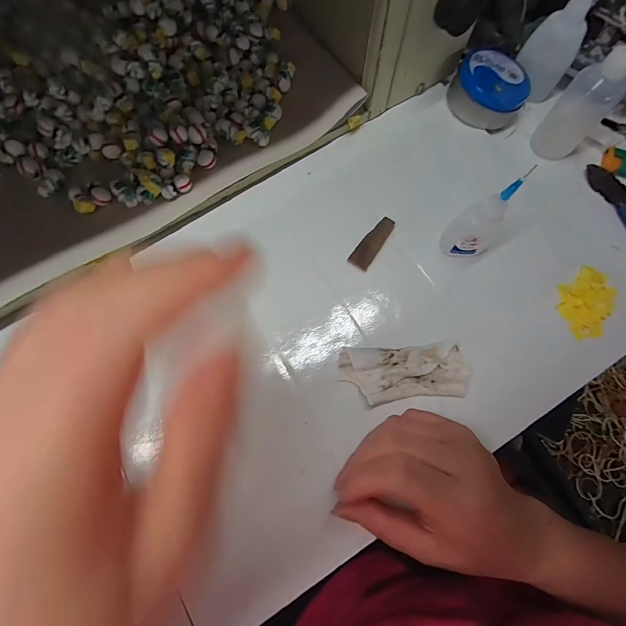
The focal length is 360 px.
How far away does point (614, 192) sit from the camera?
305 millimetres

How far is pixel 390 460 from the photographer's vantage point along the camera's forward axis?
195 mm

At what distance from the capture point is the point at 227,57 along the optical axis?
12.27 inches

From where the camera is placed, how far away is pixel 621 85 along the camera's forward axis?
25.5cm

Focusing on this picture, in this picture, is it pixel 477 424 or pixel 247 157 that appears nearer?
pixel 477 424

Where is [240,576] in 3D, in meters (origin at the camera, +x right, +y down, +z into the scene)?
(-0.048, 0.176, 0.238)

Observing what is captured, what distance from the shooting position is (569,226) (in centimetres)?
30.6

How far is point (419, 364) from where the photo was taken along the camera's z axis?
0.843 ft

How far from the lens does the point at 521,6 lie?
320 millimetres

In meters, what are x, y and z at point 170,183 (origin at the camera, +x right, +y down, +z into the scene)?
(-0.112, -0.102, 0.281)

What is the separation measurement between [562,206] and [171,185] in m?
0.328

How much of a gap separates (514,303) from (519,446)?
0.896ft

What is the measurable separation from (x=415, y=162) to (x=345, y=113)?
75mm

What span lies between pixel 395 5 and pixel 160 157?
197mm

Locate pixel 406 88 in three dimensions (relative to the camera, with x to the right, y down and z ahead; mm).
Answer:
(84, -201, 320)

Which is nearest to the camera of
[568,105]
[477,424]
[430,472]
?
[430,472]

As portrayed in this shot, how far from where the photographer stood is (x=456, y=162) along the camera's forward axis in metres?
0.319

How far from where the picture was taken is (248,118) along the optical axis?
0.300 metres

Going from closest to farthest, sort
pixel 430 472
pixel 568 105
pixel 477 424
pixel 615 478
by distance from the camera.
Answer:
pixel 430 472, pixel 477 424, pixel 568 105, pixel 615 478

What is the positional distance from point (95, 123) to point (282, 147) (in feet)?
0.499

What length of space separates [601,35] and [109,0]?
46.4cm

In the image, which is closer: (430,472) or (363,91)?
(430,472)

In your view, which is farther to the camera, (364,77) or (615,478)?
(615,478)
